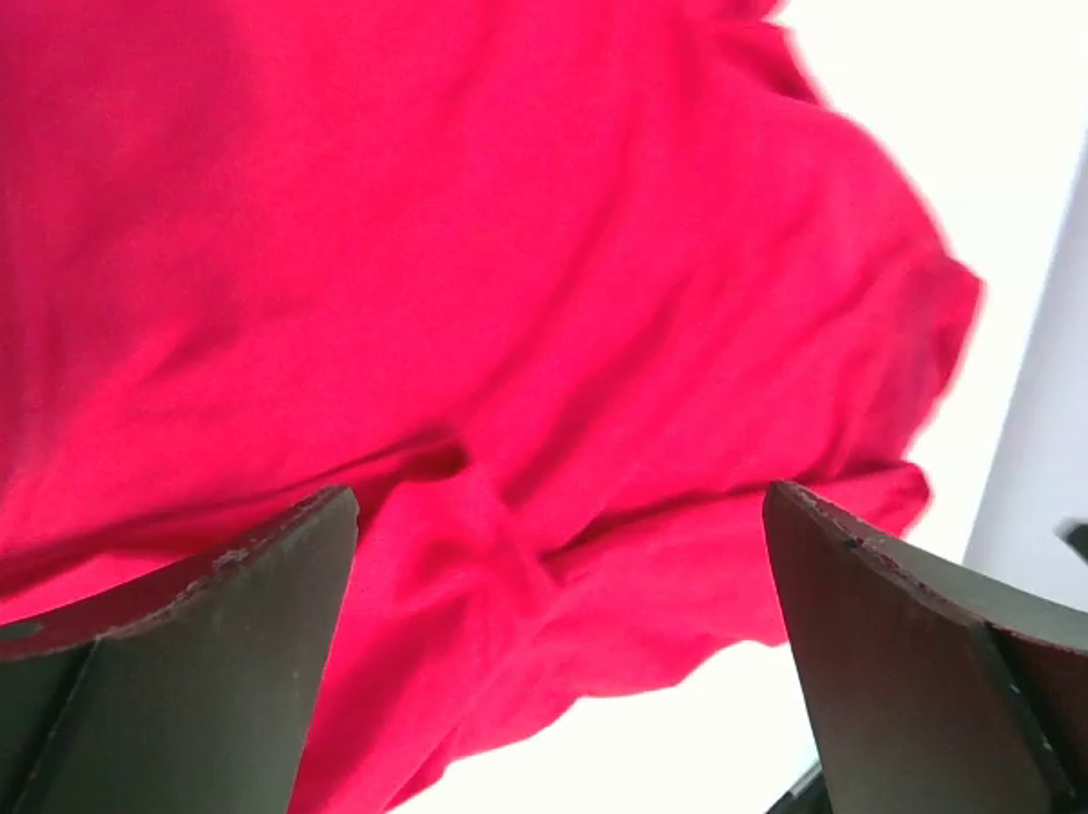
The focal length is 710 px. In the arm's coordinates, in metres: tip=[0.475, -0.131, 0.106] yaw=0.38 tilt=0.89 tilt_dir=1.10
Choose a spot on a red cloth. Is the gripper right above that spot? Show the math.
Red cloth: at (525, 259)
Spot straight below the gripper: (366, 406)
Offset right in the picture ≈ 0.063 m
Offset up in the picture ≈ 0.036 m
Picture right, in the arm's axes = (cos(yaw), sin(yaw)) = (cos(0.38), sin(0.38)) = (0.929, 0.371)
Picture up, in the arm's axes = (-sin(yaw), cos(yaw)) = (-0.371, 0.929)
Move = offset right · picture right + offset up · picture up = 0.063 · (0.929, 0.371) + 0.036 · (-0.371, 0.929) = (0.045, 0.057) m
Target = tip + move = (0.475, -0.131) + (0.045, 0.057) = (0.520, -0.074) m
Length of the move = √(0.045² + 0.057²) = 0.073 m
Lined up (within 0.02 m)? 0.073 ≥ 0.02, so no
